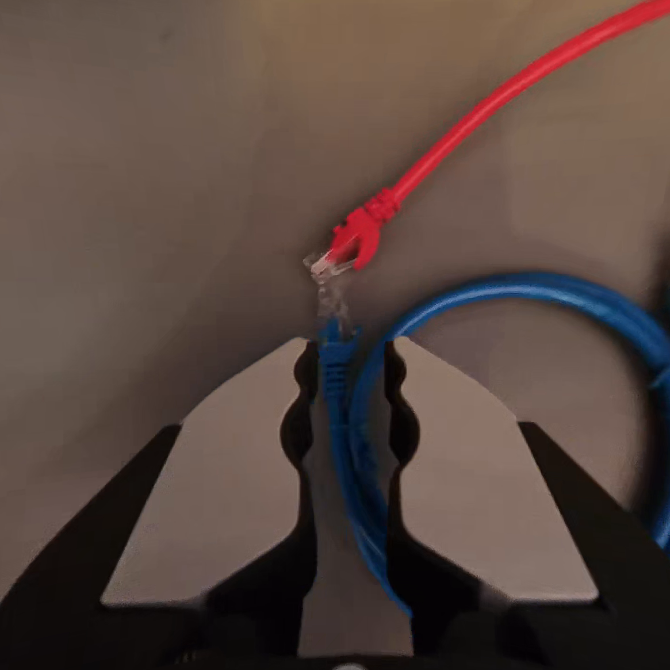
* **the spot at 29,477 depth value (cm):** 18.7
* **d(the spot at 582,219, the blue plug at pixel 333,351) (cm):** 9.8
* **the blue plug at pixel 333,351 depth value (cm):** 15.7
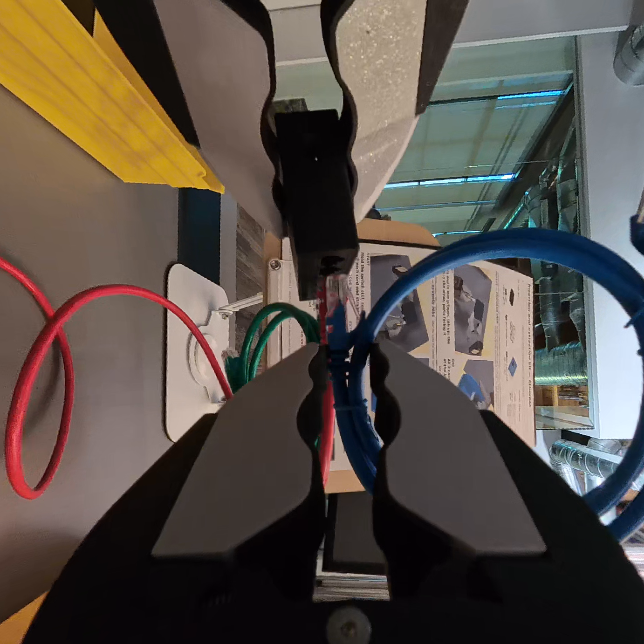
* **the switch at pixel 318,193 depth value (cm):** 14.6
* **d(the switch at pixel 318,193, the yellow bin at pixel 52,42) (cm):** 22.6
* **the spot at 612,17 depth value (cm):** 271.8
